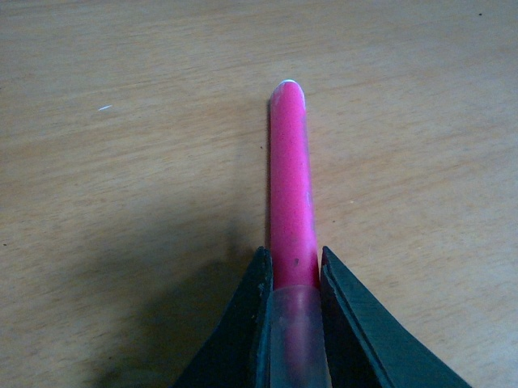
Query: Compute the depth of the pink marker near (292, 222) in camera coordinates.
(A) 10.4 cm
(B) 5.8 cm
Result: A
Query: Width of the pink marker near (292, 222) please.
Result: 1.5 cm
